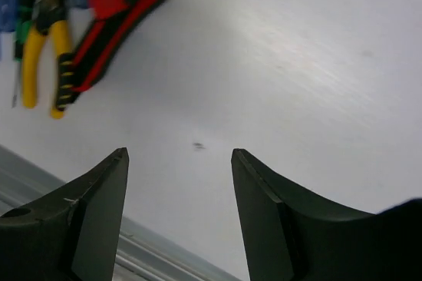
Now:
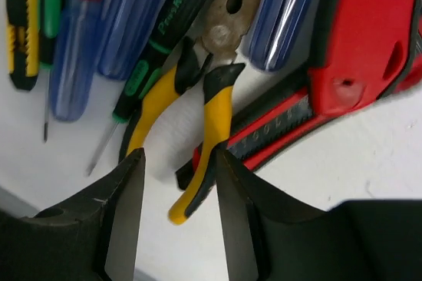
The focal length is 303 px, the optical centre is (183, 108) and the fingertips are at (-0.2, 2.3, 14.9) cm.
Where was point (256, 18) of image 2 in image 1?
out of view
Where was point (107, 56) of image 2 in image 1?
out of view
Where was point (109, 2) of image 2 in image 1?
out of view
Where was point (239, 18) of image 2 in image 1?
out of view
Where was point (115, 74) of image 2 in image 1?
[6, 28]
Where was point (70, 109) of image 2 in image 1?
out of view
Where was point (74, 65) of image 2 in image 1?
out of view
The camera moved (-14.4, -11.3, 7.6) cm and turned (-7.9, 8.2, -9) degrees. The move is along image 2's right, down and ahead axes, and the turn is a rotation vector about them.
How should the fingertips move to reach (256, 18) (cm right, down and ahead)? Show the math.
Same point in image 1: out of view, so can't triangulate
Estimated depth ≈ 14.1 cm
Right of the camera = (x - centre x) * depth / focal length = (256 - 183) * 14.1 / 303 = 3.4 cm
Down from the camera = (y - centre y) * depth / focal length = (18 - 108) * 14.1 / 303 = -4.2 cm
From the fingertips = (right, down, depth) - fingertips = (3.4, -4.2, 14.1) - (-0.2, 2.3, 14.9) = (3.6, -6.5, -0.8) cm
Would closing now pinch that exact spot? no
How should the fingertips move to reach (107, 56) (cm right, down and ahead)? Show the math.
Same point in image 1: out of view, so can't triangulate
Estimated depth ≈ 14.4 cm
Right of the camera = (x - centre x) * depth / focal length = (107 - 183) * 14.4 / 303 = -3.6 cm
Down from the camera = (y - centre y) * depth / focal length = (56 - 108) * 14.4 / 303 = -2.5 cm
From the fingertips = (right, down, depth) - fingertips = (-3.6, -2.5, 14.4) - (-0.2, 2.3, 14.9) = (-3.4, -4.8, -0.5) cm
Would closing now pinch that exact spot? no
